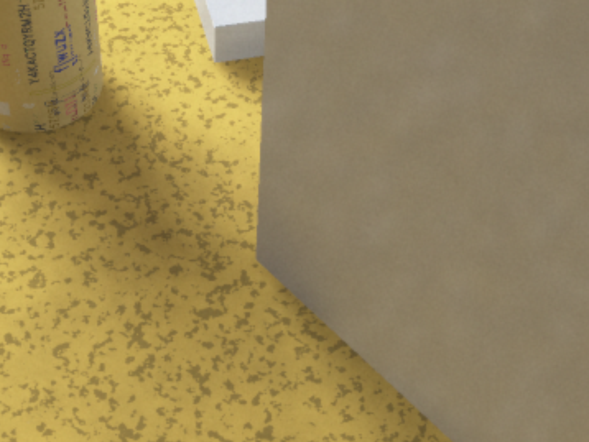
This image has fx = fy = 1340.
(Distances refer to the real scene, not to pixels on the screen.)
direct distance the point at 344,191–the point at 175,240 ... 156 millimetres.
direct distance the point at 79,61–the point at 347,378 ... 252 millimetres.
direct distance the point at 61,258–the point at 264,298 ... 119 millimetres.
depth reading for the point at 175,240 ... 777 millimetres.
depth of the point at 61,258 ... 764 millimetres.
